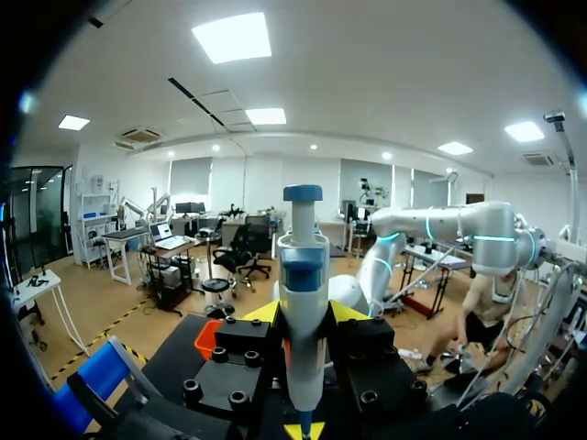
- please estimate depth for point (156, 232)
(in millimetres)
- approx. 1770 mm
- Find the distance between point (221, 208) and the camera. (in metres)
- approx. 5.200 m
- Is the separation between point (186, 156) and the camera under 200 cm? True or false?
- false
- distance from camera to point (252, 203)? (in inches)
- approx. 201.1 in
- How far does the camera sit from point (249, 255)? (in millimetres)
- approx. 2647 mm
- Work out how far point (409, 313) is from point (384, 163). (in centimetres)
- approx. 455.7 cm
